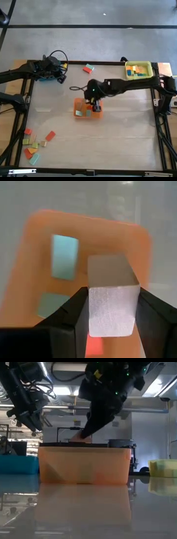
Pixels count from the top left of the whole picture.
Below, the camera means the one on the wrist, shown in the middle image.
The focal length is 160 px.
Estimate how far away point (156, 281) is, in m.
0.216
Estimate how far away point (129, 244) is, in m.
0.177
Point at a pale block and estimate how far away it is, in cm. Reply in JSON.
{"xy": [111, 295], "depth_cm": 9.2}
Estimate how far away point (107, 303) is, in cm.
9.5
